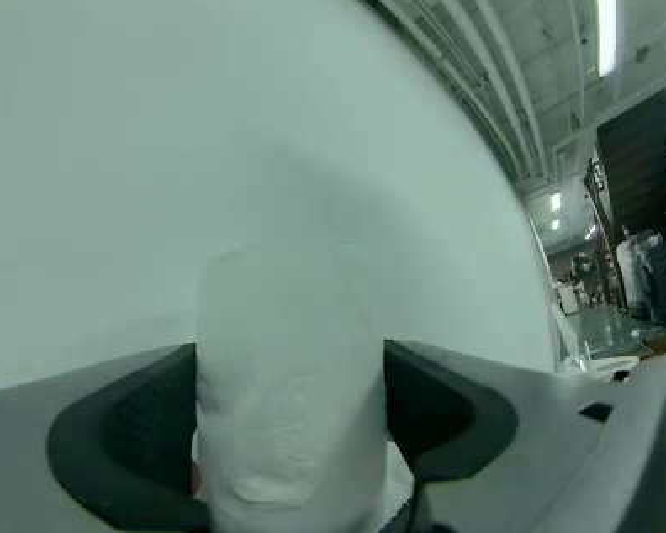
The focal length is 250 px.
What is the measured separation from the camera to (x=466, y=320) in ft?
1.247

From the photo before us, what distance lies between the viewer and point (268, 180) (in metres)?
0.165

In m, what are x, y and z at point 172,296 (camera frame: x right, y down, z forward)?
(-0.080, 0.018, 0.114)

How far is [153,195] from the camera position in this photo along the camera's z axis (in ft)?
0.365

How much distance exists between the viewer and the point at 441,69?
1357 mm

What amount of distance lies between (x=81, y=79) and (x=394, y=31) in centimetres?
148.1

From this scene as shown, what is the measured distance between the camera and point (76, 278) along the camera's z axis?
0.081 metres

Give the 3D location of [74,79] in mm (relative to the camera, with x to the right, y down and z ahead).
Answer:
(-147, -104, 75)

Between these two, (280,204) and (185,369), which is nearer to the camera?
(185,369)

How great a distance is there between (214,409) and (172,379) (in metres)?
0.018

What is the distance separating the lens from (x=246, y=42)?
17.0 centimetres

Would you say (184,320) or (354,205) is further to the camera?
(354,205)

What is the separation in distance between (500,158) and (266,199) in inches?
135.76

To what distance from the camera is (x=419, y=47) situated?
3.946ft

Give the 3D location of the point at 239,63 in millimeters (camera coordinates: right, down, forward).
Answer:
(-74, -170, 161)

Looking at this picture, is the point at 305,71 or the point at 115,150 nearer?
the point at 115,150

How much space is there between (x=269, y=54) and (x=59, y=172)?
214mm

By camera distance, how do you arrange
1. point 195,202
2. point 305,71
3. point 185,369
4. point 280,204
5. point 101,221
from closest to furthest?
point 185,369 → point 101,221 → point 195,202 → point 280,204 → point 305,71

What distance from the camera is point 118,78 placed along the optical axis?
0.094 meters

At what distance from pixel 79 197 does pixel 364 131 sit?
0.281 metres

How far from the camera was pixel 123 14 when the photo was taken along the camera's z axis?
9.0 centimetres

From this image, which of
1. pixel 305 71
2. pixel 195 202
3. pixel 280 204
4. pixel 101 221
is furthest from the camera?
pixel 305 71

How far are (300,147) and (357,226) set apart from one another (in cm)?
8.2
